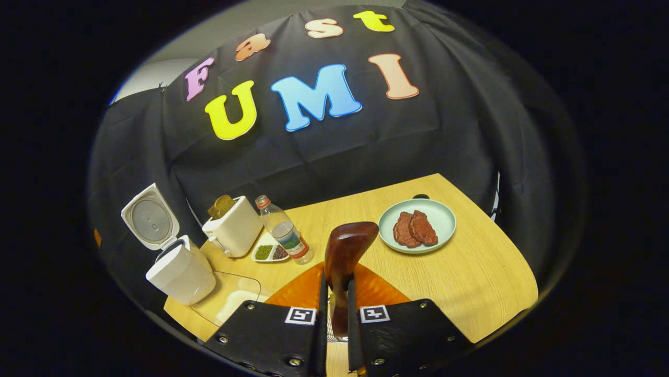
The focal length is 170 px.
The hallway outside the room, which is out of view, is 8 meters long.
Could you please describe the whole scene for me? A gripper reaches over a light wooden table, holding a glossy dark brown object upright between its jaws. On the table are a white appliance with its lid open, a white toaster with bread in it, a plastic bottle, a small divided dish and a pale green plate with two brown pieces of what looks like meat. Behind the table hangs a black cloth with colorful letters reading "Fast UMI".
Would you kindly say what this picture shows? It shows a wide-angle view of a gripper over a wooden table set with food and kitchen items, in front of a black cloth with colorful letters.
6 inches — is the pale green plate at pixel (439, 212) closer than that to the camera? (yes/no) No
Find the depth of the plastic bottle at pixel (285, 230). 14.4 inches
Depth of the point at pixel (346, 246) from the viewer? 3.6 inches
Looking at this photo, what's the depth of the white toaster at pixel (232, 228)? 19.0 inches
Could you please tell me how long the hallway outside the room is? The hallway outside the room is 8 meters long.
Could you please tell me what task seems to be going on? The gripper seems to be handling a dark brown object at a table set with food.
